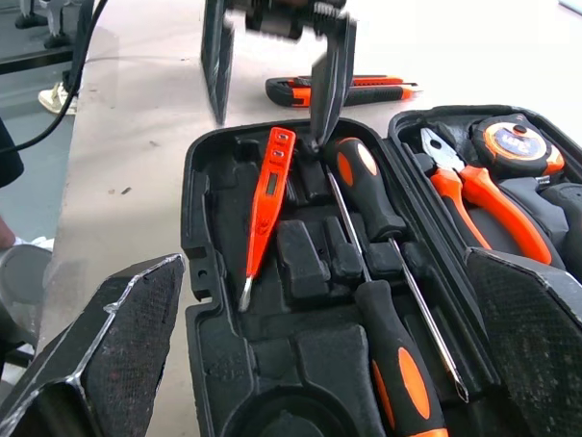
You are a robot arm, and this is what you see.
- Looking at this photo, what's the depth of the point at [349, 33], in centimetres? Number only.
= 23.4
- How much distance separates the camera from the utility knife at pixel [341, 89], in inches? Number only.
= 9.4
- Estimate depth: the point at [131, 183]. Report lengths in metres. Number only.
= 0.268
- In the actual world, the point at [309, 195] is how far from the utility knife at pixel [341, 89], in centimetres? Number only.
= 7.0
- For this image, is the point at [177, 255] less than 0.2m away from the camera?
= yep
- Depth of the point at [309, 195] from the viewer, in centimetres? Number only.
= 25.2
